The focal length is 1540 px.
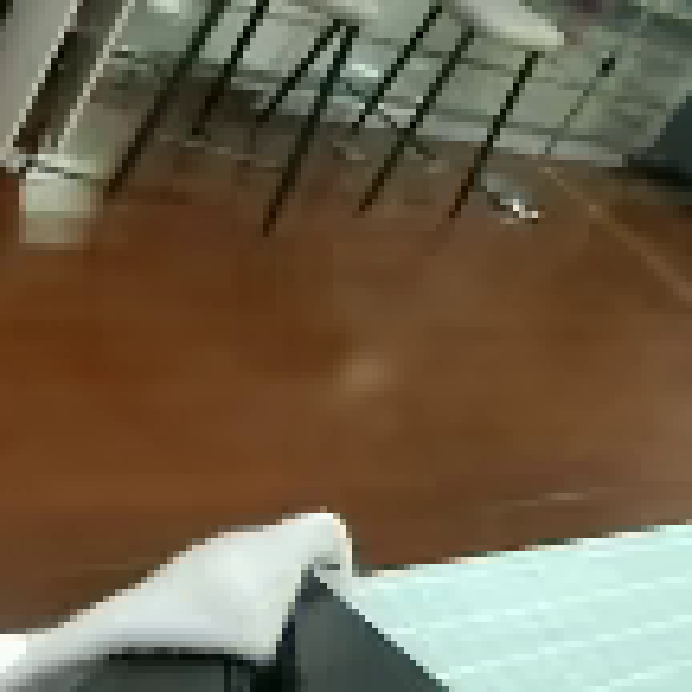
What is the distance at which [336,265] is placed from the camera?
15.024 feet

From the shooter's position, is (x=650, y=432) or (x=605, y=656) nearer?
(x=605, y=656)

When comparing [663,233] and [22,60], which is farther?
[663,233]

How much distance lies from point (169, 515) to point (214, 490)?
0.643 ft

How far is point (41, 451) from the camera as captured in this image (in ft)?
9.861

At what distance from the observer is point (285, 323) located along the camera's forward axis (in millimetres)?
4079

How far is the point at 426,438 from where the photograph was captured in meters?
3.967

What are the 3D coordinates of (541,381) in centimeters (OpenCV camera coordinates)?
(59.3, 10.8, 471.3)

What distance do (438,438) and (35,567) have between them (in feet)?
5.047

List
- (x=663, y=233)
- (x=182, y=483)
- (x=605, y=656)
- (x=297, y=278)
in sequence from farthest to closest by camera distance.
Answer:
(x=663, y=233)
(x=297, y=278)
(x=182, y=483)
(x=605, y=656)

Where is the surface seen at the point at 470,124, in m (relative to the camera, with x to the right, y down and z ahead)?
(0.496, -0.881, 6.183)

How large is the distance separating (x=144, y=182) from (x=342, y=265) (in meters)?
0.673

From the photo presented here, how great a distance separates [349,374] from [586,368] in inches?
48.22

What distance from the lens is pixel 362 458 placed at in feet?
12.149

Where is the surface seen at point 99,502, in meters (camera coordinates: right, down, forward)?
(-0.478, 0.305, 2.966)

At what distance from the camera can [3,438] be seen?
2.967 metres

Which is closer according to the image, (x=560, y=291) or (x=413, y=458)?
(x=413, y=458)

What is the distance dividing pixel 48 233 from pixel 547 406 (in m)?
1.619

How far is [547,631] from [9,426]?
179.8 cm

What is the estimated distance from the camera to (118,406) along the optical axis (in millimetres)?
3291

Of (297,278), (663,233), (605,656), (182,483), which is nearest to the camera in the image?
(605,656)

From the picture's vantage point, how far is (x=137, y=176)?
14.243 ft

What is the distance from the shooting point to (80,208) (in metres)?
3.962
